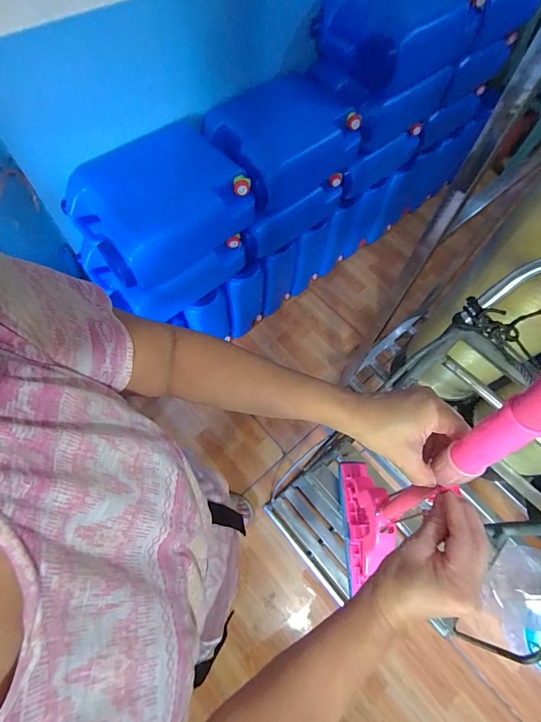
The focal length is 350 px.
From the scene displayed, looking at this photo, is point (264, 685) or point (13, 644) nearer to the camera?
point (13, 644)

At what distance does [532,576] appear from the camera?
3.555 ft

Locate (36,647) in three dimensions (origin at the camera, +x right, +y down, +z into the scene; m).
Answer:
(-0.113, 0.138, 0.168)

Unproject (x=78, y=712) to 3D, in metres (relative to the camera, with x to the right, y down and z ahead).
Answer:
(-0.099, 0.181, 0.180)

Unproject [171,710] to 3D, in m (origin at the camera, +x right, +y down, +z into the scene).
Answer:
(-0.066, 0.234, 0.233)

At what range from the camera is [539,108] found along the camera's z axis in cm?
194.9

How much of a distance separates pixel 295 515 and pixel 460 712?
30.00 inches

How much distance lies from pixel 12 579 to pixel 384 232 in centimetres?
208.2

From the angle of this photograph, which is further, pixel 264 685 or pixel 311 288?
pixel 311 288

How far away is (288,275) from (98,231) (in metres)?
0.755

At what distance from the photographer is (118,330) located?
0.286 m

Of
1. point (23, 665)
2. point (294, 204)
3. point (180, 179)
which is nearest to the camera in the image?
point (23, 665)

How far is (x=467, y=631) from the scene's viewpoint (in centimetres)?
113.7

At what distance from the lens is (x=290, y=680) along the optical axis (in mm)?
286

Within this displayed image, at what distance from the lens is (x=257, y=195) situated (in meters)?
1.008

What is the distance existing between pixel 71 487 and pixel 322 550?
121.6 cm

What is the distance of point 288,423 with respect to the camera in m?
1.441

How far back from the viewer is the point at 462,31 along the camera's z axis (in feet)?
3.580

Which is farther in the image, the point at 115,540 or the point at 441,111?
the point at 441,111

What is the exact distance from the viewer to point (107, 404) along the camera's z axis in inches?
10.34

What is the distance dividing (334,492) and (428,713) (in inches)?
37.20

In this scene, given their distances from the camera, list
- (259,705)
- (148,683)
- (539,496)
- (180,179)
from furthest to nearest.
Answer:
(180,179)
(539,496)
(259,705)
(148,683)

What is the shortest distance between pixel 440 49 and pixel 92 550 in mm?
1541
